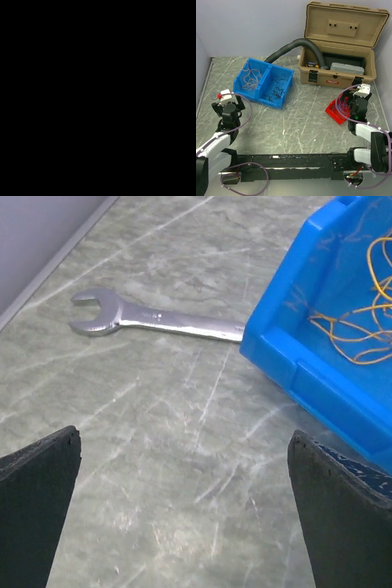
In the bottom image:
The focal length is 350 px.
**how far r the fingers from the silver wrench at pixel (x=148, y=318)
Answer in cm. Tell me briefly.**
About 17.5 centimeters.

